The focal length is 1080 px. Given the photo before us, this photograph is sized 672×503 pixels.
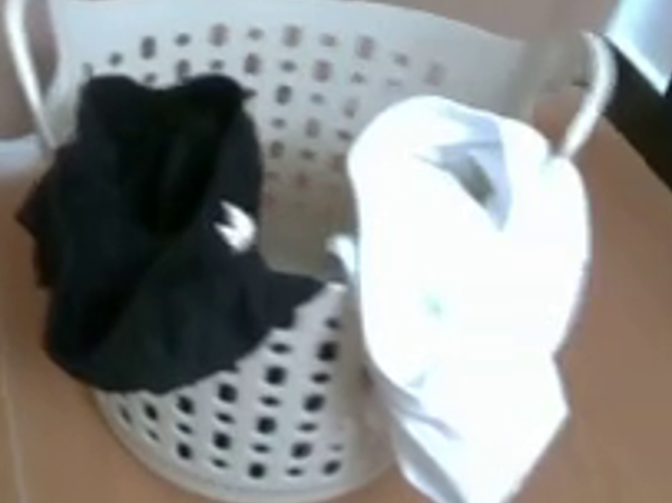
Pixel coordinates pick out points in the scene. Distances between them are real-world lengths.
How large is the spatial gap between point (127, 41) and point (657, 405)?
646mm

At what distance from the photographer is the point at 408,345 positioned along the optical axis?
0.69 meters

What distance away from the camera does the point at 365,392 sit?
2.728 feet

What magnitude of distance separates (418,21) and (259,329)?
1.457 ft

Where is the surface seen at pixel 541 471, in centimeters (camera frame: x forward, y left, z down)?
(106.0, -18.8, 20.3)

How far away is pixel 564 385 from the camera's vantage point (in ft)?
3.76

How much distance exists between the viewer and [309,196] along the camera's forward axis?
112.8cm

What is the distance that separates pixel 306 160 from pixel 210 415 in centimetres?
33.7

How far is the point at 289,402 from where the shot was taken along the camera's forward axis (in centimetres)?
83.0

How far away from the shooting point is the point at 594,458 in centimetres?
109.0

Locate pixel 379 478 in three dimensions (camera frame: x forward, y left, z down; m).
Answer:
(1.018, -0.036, 0.205)

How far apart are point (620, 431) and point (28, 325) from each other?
0.60 meters

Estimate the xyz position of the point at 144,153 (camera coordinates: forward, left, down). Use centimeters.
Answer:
(73.7, 13.4, -6.8)

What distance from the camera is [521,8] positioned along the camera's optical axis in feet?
4.70

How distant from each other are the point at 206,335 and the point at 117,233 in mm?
97

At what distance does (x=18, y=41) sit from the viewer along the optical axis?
0.75 metres

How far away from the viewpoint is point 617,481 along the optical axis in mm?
1075
